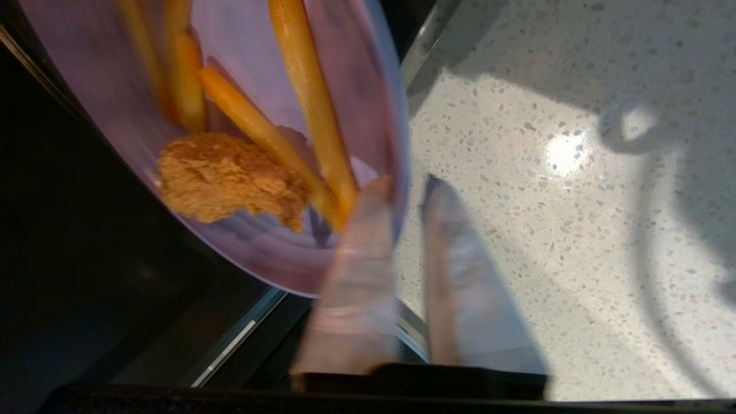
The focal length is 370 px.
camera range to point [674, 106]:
0.138 metres
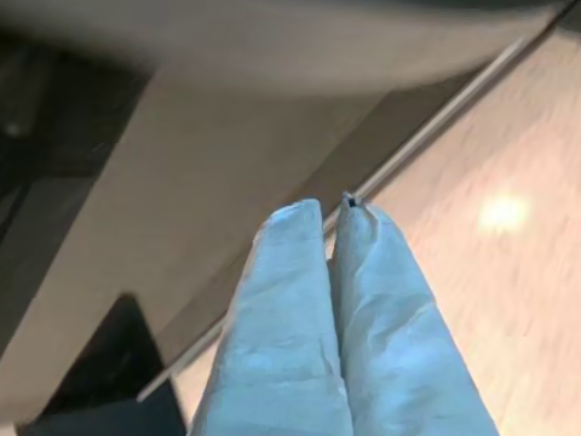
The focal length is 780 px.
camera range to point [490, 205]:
0.368 metres
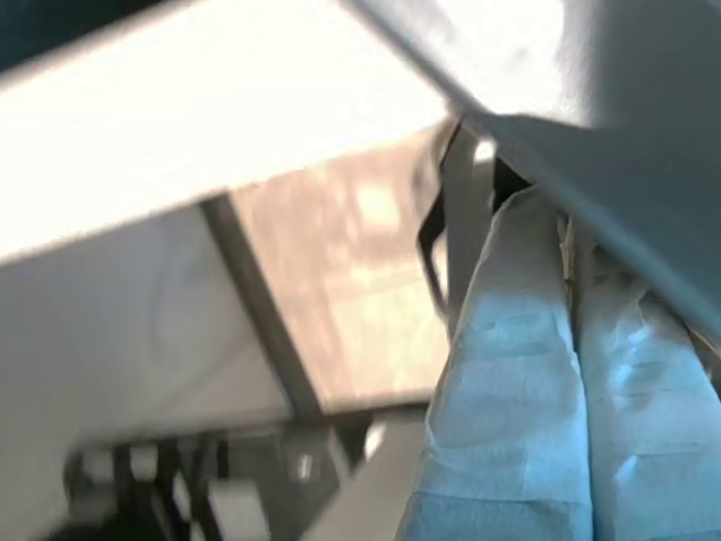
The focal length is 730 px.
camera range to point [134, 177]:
0.468 metres
